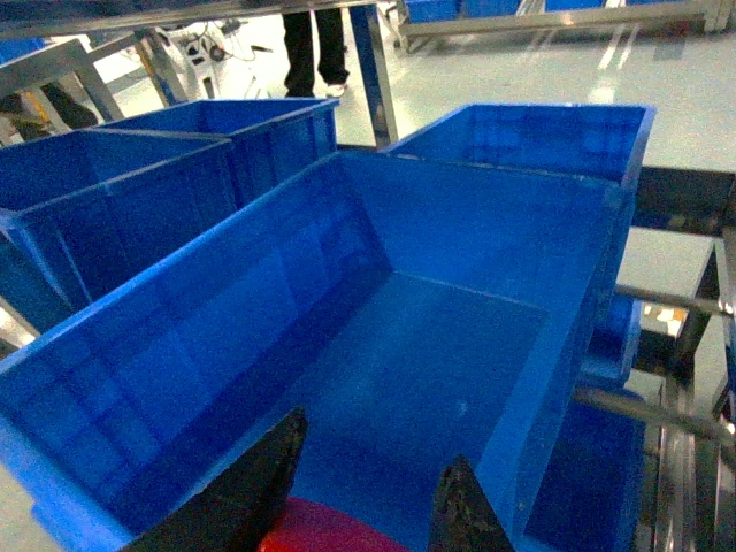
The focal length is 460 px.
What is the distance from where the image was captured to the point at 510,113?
690 mm

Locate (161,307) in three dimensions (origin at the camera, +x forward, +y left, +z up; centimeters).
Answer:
(40.6, 18.9, -1.7)

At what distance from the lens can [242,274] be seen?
48.0 cm

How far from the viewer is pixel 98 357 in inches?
14.54

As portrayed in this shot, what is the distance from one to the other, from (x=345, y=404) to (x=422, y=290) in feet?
0.633

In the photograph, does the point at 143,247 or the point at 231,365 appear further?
the point at 143,247

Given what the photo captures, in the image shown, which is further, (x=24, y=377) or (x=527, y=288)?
(x=527, y=288)

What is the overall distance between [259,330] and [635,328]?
2.374ft

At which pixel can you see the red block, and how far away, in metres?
[316,530], 0.080 metres

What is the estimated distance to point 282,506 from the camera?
8.4 centimetres

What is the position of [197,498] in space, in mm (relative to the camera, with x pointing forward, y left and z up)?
(71, 27, -32)

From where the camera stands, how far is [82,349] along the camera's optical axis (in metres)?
0.358

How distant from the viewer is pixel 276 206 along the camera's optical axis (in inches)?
19.95

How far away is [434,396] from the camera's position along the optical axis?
0.468m

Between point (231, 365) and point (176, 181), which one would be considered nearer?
point (231, 365)

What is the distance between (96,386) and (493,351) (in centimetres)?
37.9

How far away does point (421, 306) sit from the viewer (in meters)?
0.570

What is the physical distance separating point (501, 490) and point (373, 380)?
0.282 metres

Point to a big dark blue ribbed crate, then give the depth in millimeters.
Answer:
(148,378), 411 millimeters
